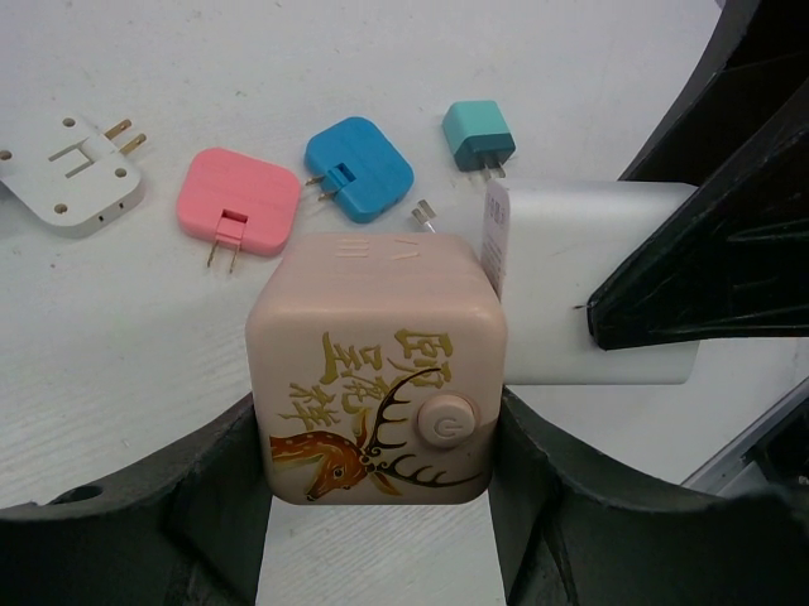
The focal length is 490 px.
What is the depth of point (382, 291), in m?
0.107
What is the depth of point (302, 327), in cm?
10.0
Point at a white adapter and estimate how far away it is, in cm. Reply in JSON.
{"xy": [63, 167], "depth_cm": 26.1}
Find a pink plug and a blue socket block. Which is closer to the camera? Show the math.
Pink plug: at (237, 201), depth ≈ 28.7 cm
Blue socket block: at (360, 169), depth ≈ 32.2 cm
Depths: 28.7 < 32.2
Closer to the camera: pink plug
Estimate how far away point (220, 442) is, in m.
0.097
